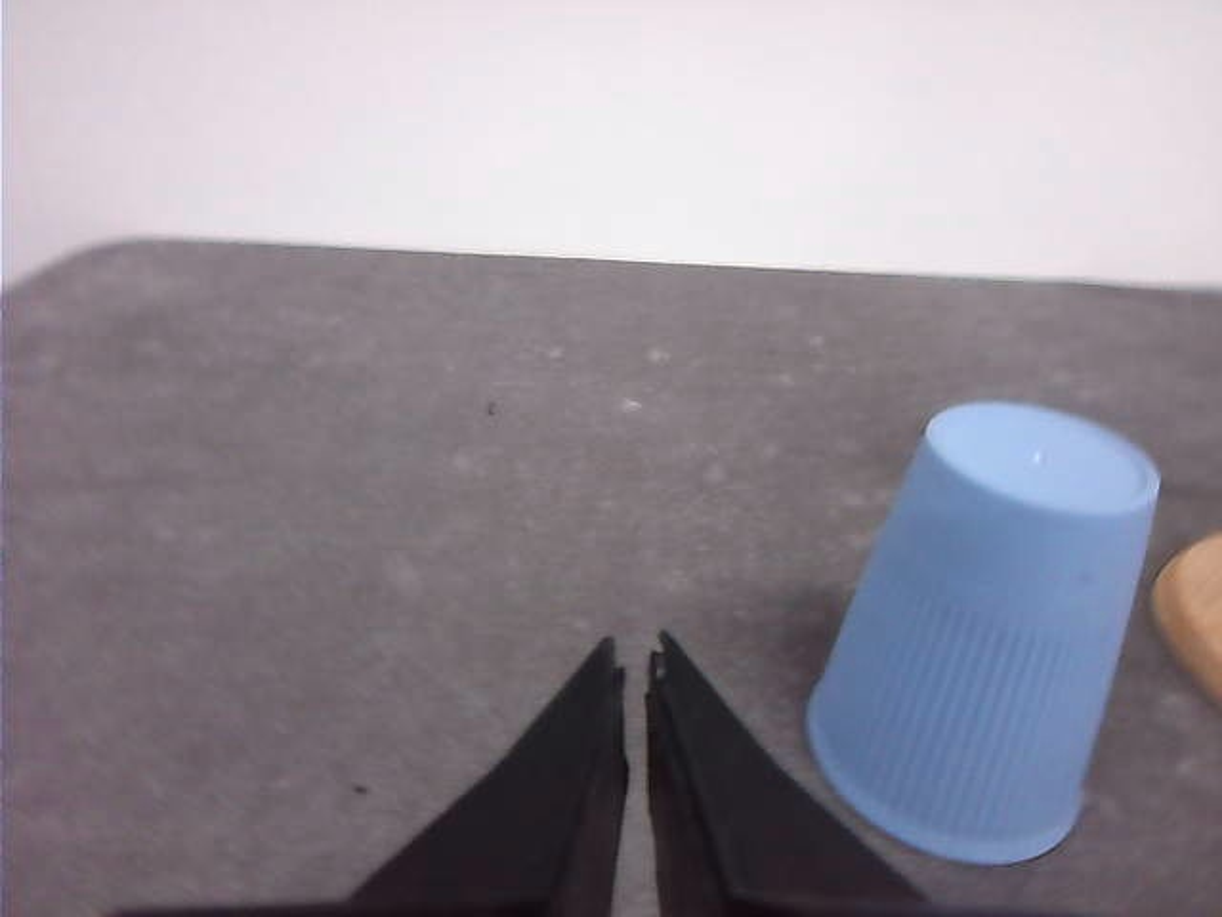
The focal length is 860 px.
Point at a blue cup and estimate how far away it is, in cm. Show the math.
Pixel: (961, 696)
Edges: (920, 849), (1035, 405)
Size in the image = √((1035 - 920)² + (849 - 405)²) = 459 px
Actual size ≈ 13.0 cm
Distance = focal length · actual size / size in the image = 860 · 13.0 / 459 = 24.4 cm
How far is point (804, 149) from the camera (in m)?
0.683
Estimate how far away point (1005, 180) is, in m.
0.694
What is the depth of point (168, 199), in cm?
70.2
